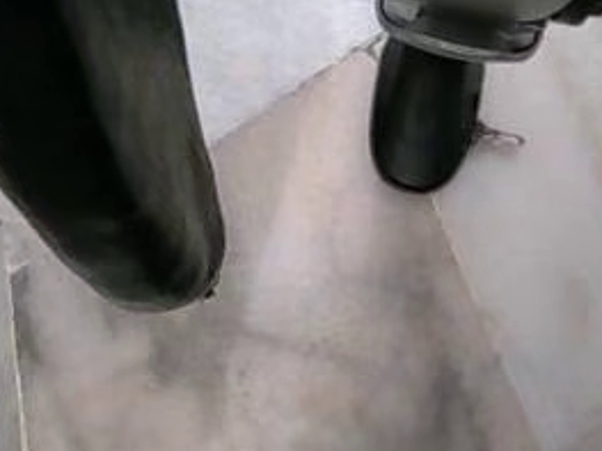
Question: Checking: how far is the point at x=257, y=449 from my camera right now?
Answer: 64.8cm

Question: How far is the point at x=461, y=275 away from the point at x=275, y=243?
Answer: 13.2cm

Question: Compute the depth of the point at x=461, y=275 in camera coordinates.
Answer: 63.3cm

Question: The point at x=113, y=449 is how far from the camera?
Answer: 66.2cm

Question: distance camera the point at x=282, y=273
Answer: 65.3cm

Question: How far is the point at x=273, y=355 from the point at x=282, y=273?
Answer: 5.9cm

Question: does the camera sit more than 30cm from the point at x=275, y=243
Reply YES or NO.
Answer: YES

